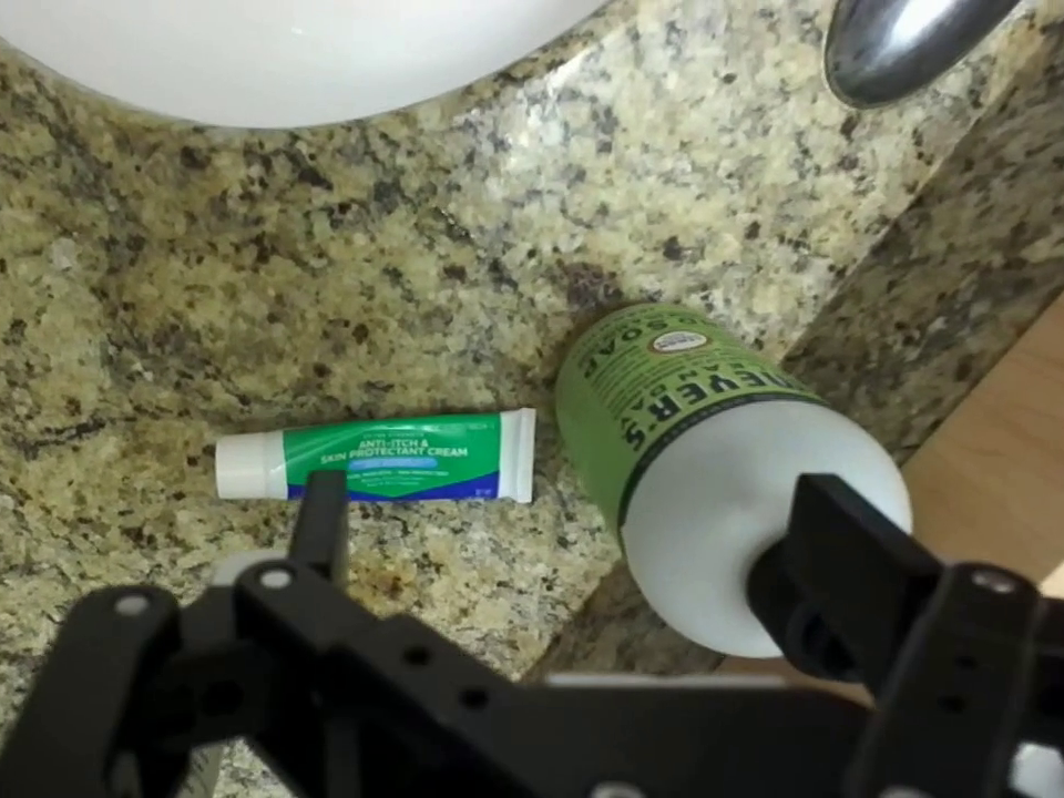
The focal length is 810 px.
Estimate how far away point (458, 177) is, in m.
0.27
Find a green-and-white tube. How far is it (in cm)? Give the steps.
Location: (396, 457)
Edge pixels: (215, 453), (533, 455)
Span in pixels = √((533 − 215)² + (455 − 453)²) = 318 px
Actual span ≈ 11.6 cm
Distance from the camera = focal length × actual span ÷ span in pixels = 810 × 11.6 ÷ 318 = 29.5 cm
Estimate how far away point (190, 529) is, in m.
0.32
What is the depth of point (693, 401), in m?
0.20
